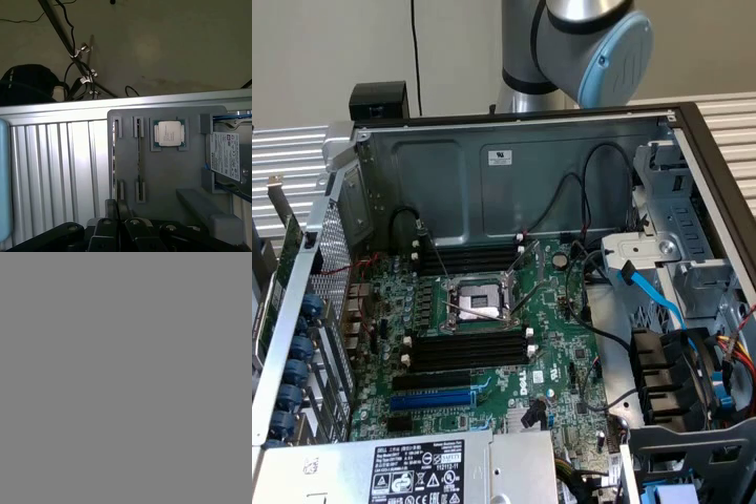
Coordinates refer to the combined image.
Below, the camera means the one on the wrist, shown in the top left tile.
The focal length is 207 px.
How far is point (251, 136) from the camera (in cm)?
23.6
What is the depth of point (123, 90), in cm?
121.5
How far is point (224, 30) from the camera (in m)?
1.198
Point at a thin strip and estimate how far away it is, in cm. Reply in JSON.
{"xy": [138, 158], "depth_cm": 36.0}
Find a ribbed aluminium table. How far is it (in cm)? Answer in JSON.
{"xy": [63, 168], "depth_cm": 37.8}
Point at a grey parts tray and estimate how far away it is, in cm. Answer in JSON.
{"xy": [168, 179], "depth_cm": 36.1}
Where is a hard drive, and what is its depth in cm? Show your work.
Location: (229, 154)
Endpoints: (238, 118), (238, 195)
Span in pixels = 195 - 118 = 77 px
Real span ≈ 10.1 cm
Depth = focal length × real span / span in pixels = 207 × 10.1 / 77 = 27.2 cm
